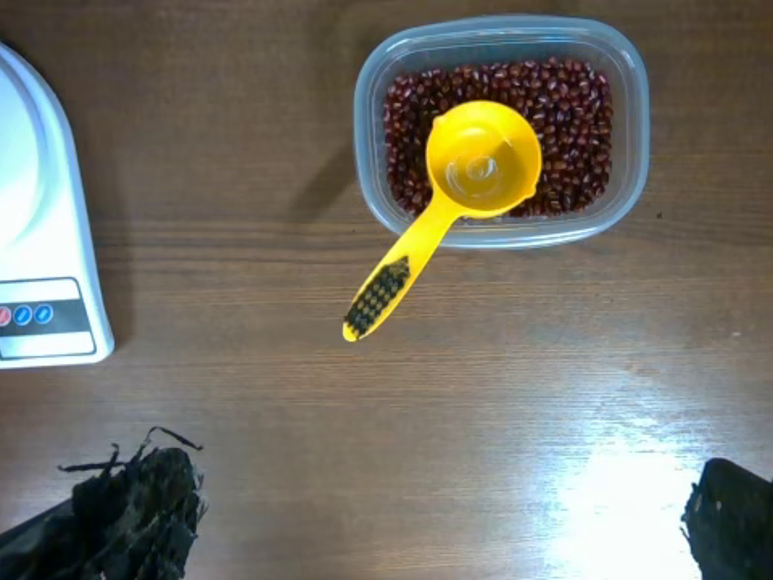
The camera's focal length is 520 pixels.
### How far does the yellow scoop located at (483, 144) sit from the gripper fingertips, in millimetres? A rough figure will do.
231 millimeters.

### How far does the scale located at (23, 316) sit from the gripper fingertips, in millimetres? A rough figure will do.
385 millimeters.

### How far does the bowl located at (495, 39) sit from the gripper fingertips, in millimetres? A rough figure will do.
252 millimeters.

